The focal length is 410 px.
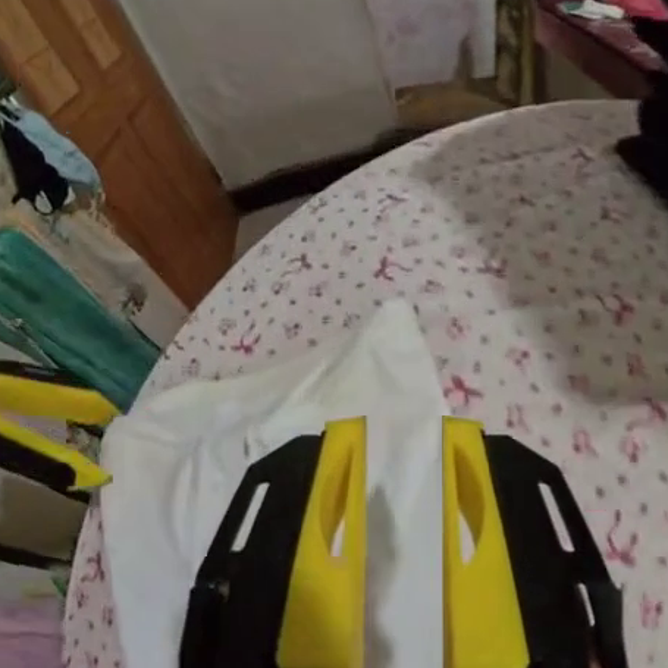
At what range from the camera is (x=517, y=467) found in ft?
0.289

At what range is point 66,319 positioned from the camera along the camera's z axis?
0.826 m

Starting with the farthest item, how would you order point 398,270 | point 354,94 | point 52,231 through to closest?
point 354,94 → point 52,231 → point 398,270

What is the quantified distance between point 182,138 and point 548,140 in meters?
1.797

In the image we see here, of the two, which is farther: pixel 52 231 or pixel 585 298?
pixel 52 231

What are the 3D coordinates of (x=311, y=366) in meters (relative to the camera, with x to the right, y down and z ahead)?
(-0.020, 0.028, 0.370)

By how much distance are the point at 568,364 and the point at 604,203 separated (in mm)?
232

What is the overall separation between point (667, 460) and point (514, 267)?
0.225 metres

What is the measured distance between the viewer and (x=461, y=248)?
1.355ft

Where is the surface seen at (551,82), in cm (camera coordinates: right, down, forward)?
(75.7, -98.9, 129.2)

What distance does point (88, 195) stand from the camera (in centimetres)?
89.7

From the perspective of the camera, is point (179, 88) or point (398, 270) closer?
point (398, 270)

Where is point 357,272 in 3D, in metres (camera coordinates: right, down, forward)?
(0.024, -0.065, 0.434)

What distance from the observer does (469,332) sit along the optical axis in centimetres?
35.0

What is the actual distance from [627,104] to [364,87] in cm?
154.3

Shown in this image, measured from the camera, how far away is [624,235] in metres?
0.363

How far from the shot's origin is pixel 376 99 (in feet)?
6.062

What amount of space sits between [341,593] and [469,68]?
215.8 centimetres

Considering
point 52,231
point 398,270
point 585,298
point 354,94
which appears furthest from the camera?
point 354,94

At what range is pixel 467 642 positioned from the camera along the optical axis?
0.167 feet

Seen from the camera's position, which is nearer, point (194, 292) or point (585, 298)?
point (585, 298)

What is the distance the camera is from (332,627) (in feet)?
0.187

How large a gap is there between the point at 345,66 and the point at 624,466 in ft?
6.492
